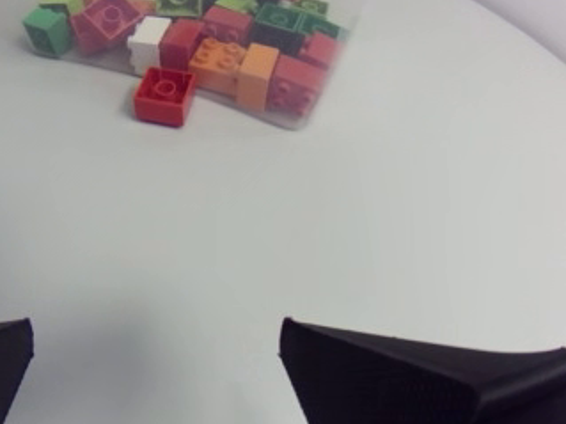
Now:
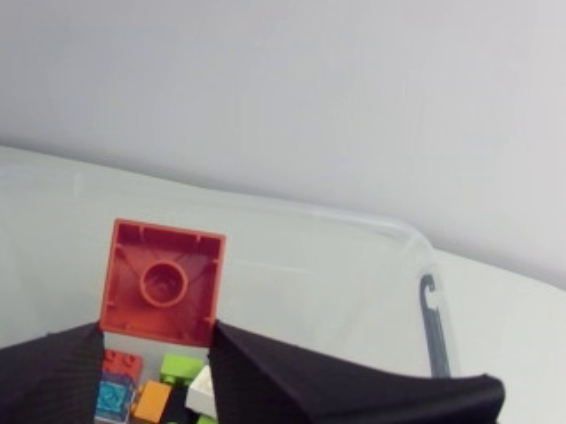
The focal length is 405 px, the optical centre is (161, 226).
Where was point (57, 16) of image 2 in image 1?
out of view
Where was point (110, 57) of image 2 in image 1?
out of view
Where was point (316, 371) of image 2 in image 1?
on the gripper
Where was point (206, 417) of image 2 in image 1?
out of view
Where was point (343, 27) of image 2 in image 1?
out of view
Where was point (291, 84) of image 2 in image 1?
out of view
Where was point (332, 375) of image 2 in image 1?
on the gripper
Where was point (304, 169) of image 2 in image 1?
out of view
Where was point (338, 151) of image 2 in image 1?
out of view
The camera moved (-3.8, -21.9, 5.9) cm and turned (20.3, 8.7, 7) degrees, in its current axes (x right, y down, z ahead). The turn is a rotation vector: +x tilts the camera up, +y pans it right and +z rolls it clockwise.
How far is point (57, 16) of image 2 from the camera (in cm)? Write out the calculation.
Match in image 1: out of view, so can't triangulate
Depth by eye ≈ 43.0 cm
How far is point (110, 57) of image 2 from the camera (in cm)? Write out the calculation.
Match in image 1: out of view, so can't triangulate
Depth by eye ≈ 44.8 cm
